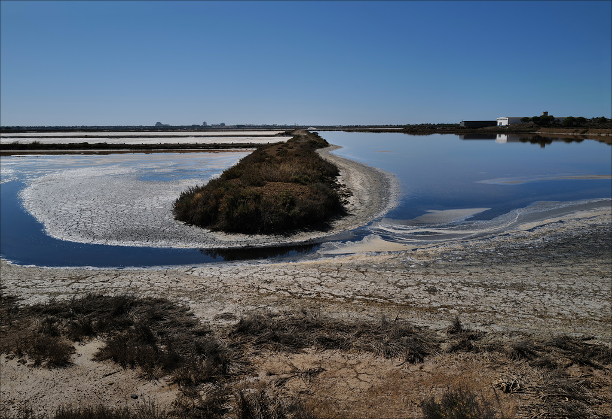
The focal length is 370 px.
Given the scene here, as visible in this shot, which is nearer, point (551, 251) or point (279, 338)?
point (279, 338)

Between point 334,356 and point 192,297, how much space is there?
3529 mm

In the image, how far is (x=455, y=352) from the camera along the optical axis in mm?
5398

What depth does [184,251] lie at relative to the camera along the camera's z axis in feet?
36.8

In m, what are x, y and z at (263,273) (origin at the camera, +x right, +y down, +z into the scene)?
(-1.05, 1.56, 8.96)

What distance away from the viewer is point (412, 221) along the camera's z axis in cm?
1457

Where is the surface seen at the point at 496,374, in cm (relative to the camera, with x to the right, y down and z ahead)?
(254, 220, 488)

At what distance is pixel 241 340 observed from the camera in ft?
18.8

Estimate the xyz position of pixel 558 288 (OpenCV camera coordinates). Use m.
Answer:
(5.41, 1.68, 7.84)

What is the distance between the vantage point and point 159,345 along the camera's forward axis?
5.68 metres

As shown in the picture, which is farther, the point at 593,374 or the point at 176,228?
the point at 176,228

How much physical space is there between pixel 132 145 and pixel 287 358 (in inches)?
2660

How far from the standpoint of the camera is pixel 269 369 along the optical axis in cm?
511

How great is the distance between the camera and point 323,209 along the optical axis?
571 inches

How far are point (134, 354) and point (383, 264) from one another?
6257 mm

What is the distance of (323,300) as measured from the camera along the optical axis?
7.39 meters

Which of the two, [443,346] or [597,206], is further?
[597,206]

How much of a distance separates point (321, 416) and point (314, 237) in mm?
8603

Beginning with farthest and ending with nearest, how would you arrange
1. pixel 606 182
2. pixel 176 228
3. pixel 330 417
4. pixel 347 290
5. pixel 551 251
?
1. pixel 606 182
2. pixel 176 228
3. pixel 551 251
4. pixel 347 290
5. pixel 330 417

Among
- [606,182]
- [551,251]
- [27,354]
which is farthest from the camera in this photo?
[606,182]

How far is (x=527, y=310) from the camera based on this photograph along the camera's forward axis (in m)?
6.82

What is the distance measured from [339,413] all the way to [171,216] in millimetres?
12327

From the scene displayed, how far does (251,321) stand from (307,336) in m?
1.01
